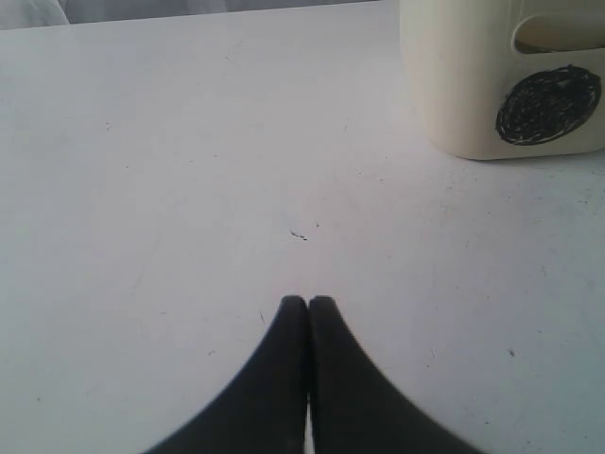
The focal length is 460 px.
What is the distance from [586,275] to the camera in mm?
289

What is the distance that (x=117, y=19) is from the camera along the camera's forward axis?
78.0cm

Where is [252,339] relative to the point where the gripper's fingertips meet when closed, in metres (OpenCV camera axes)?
(-0.031, 0.047, 0.156)

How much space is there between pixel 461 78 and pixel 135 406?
29.0 cm

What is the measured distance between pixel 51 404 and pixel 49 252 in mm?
127

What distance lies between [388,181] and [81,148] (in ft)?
0.959

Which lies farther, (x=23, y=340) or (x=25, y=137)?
(x=25, y=137)

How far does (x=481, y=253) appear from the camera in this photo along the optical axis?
30.9 centimetres

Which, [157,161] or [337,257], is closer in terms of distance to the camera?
[337,257]

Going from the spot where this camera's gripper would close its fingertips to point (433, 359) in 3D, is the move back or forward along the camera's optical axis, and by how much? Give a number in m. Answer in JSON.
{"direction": "forward", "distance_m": 0.136}

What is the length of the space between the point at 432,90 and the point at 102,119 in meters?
0.330

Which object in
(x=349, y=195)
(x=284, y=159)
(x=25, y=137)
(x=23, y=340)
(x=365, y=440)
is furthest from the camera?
(x=25, y=137)

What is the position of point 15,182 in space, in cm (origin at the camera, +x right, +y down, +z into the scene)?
(-25.4, -2.1, 41.7)

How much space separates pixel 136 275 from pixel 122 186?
0.107 meters

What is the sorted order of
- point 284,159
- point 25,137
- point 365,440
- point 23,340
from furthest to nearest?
point 25,137 → point 284,159 → point 23,340 → point 365,440

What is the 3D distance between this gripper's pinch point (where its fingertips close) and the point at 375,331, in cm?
16.3

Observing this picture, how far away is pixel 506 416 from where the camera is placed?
23.0 cm

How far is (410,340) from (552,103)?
0.640 ft

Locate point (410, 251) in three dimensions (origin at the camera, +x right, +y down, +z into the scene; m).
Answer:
(0.074, 0.031, 0.315)

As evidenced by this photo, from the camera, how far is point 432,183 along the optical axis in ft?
1.199

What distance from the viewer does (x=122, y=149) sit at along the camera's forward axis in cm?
43.9

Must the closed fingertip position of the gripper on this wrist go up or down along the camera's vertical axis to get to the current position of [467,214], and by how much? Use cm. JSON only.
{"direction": "up", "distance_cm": 2.6}

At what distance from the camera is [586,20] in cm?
28.5

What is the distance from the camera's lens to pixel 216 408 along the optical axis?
2.79 inches

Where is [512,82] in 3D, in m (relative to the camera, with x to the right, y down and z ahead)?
(0.142, -0.083, 0.315)

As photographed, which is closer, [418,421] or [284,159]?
[418,421]

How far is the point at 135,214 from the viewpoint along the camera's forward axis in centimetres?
36.9
